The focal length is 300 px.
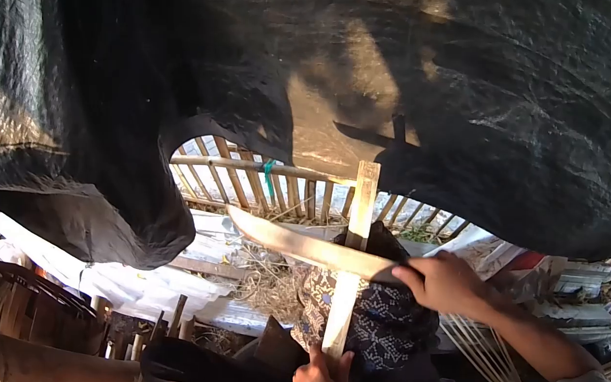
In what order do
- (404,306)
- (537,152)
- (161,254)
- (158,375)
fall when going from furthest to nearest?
(161,254) → (537,152) → (158,375) → (404,306)

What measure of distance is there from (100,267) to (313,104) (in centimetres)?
127.9

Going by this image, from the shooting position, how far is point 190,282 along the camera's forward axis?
1245 mm

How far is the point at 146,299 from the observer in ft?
3.624

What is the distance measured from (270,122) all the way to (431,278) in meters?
0.608

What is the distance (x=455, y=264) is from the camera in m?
0.338

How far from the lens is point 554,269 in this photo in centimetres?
103.2

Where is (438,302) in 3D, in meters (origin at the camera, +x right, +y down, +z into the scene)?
(0.167, 0.139, 0.328)

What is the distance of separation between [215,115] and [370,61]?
49.6cm

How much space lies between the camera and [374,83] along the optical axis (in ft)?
1.943

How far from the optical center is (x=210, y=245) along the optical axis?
1.360m

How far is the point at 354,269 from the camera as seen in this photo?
0.388 m

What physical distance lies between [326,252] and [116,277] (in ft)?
4.206

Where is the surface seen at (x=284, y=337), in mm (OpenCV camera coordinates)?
(-60, 392, 733)

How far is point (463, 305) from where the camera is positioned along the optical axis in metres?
0.306

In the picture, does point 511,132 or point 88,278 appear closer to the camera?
point 511,132

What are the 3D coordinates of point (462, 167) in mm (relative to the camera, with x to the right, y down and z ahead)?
(402, -65, 689)

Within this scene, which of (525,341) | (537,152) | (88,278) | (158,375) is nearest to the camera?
(525,341)

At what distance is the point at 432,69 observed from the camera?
20.64 inches

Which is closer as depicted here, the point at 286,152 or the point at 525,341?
the point at 525,341

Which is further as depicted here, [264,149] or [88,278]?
[88,278]

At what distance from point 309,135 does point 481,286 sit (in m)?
0.613

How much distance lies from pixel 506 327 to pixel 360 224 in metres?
0.242
